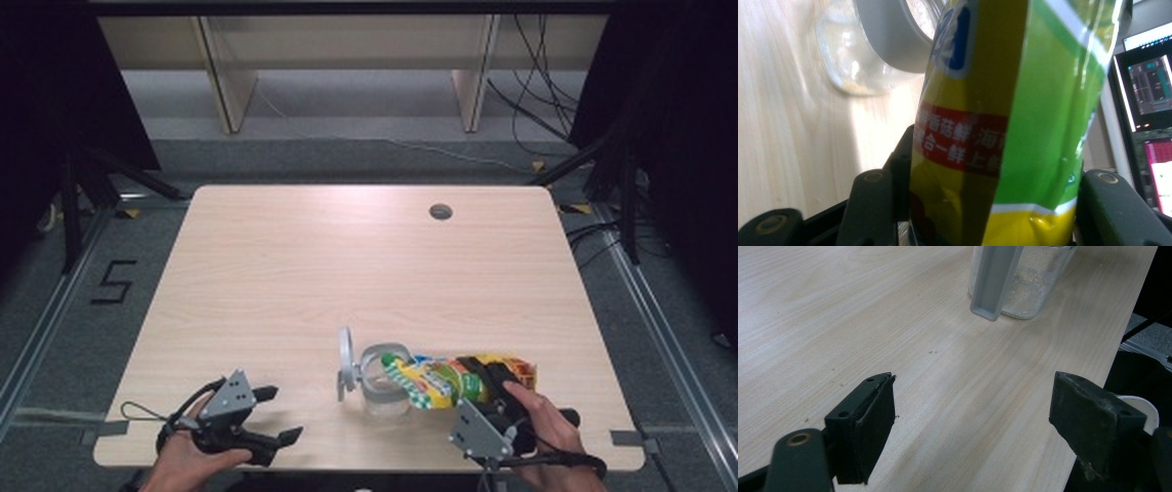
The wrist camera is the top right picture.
please estimate depth for pixel (896, 20)
Roughly is fine.

12 centimetres

Which one is closer up, pixel (817, 154) or pixel (917, 54)?

pixel (917, 54)

Camera-to-pixel (901, 38) range? Roughly is fine.

12 centimetres

What distance separates pixel (896, 137) from the camera? Roughly is fine.

22 centimetres

Pixel (911, 93) is how far from the camera? Roughly is fine.

25 centimetres

Along the viewing direction, how far away is pixel (869, 13)? Roughly is fine.

12 centimetres

